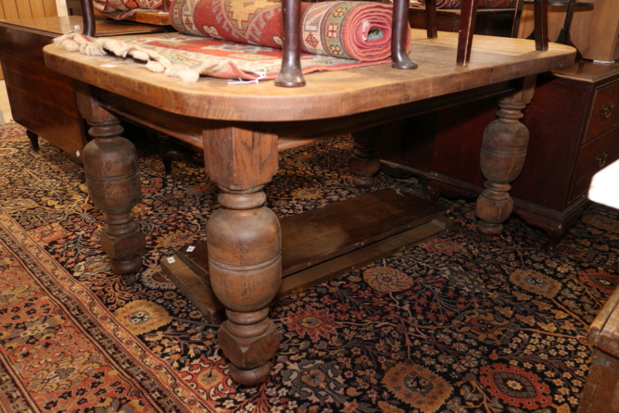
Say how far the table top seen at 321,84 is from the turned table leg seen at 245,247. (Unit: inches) about 18.6 inches
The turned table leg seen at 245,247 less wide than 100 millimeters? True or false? false
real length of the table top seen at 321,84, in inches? about 53.7 inches
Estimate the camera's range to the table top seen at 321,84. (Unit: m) about 1.885 meters
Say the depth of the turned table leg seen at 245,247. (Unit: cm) about 199.0 centimeters
